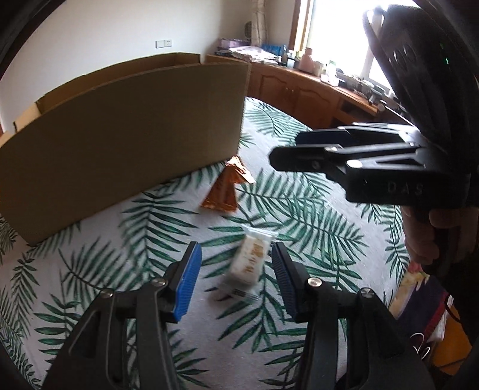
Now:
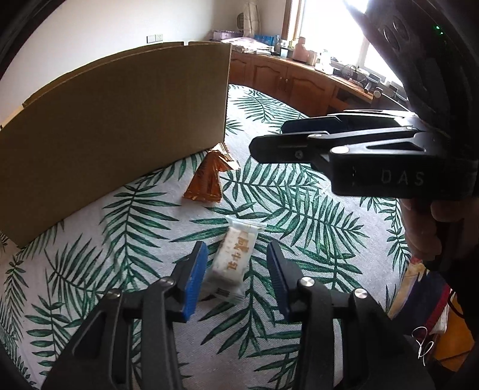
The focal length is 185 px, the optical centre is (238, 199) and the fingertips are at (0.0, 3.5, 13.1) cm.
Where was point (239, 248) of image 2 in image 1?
[254, 253]
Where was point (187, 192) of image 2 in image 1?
[205, 201]
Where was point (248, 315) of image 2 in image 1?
[261, 313]
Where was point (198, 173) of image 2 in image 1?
[216, 185]
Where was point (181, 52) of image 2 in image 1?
[204, 71]
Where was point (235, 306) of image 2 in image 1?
[249, 306]
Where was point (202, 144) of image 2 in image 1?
[217, 156]
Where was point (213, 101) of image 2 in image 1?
[229, 117]
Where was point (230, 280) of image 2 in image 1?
[246, 282]
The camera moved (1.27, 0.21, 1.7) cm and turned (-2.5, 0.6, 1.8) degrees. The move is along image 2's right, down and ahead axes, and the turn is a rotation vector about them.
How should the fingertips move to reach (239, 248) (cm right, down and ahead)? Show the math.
Match in image 1: (254, 253)
Lens distortion: too large to triangulate
Estimated depth ≈ 13.0 cm
Right of the camera = (x − centre x) × depth / focal length = (239 − 238) × 13.0 / 185 = 0.1 cm
Down from the camera = (y − centre y) × depth / focal length = (248 − 199) × 13.0 / 185 = 3.4 cm
Offset = (right, down, depth) − fingertips = (0.1, 3.4, 13.0) − (0.0, 3.5, 13.1) = (0.1, -0.1, -0.1) cm
Between the fingers? yes
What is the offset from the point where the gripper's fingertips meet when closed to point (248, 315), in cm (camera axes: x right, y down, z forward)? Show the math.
Match in image 1: (261, 313)
Lens distortion: too large to triangulate
Estimated depth ≈ 11.5 cm
Right of the camera ≈ 0.7 cm
Down from the camera ≈ 8.4 cm
Offset = (right, down, depth) − fingertips = (0.7, 8.4, 11.5) − (0.0, 3.5, 13.1) = (0.7, 4.9, -1.6) cm
Between the fingers? no
